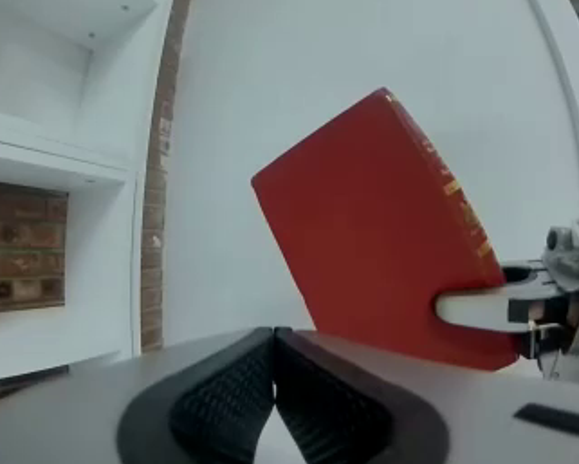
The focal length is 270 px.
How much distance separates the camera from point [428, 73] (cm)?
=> 50.3 centimeters
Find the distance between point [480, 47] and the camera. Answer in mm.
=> 454 millimeters
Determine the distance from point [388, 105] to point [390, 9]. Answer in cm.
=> 54.1 centimeters
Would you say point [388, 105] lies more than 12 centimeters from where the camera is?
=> yep
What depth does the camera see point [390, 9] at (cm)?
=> 52.4 centimeters
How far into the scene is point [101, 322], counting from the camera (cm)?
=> 37.6 centimeters
